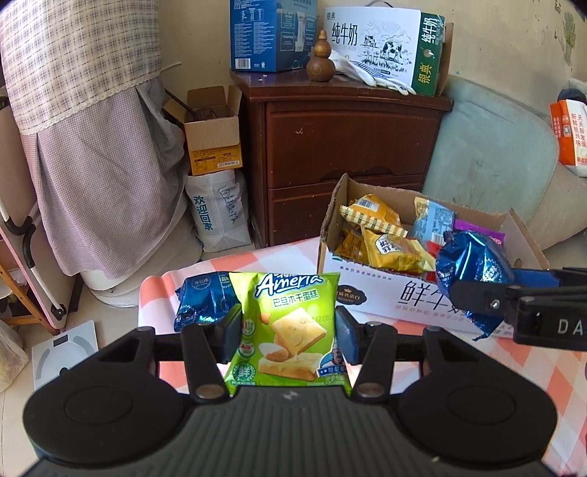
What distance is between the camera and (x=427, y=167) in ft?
2.130

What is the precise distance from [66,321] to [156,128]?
598 mm

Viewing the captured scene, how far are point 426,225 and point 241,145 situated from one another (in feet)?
1.654

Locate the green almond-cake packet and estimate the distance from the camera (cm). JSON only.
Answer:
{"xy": [290, 326], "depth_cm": 14.1}

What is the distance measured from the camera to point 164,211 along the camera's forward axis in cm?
56.7

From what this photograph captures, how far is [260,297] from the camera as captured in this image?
148 mm

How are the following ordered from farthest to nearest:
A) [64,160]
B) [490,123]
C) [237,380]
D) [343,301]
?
1. [490,123]
2. [64,160]
3. [343,301]
4. [237,380]

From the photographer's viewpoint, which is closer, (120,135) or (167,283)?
(167,283)

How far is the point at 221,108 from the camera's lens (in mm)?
750

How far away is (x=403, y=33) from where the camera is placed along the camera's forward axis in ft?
1.363

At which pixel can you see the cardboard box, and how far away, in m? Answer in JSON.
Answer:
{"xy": [385, 293], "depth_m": 0.259}

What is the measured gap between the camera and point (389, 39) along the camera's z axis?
452 mm

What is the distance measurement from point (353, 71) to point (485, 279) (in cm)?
51.6

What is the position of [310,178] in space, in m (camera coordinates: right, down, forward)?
(0.044, -0.146, 0.570)

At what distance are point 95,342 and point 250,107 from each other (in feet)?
2.189

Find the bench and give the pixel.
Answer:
(532, 367)

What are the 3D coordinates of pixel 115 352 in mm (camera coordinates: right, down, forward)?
(-57, 35, 72)

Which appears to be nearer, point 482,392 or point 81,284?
point 482,392

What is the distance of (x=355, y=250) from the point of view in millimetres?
319

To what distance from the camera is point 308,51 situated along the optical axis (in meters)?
0.608
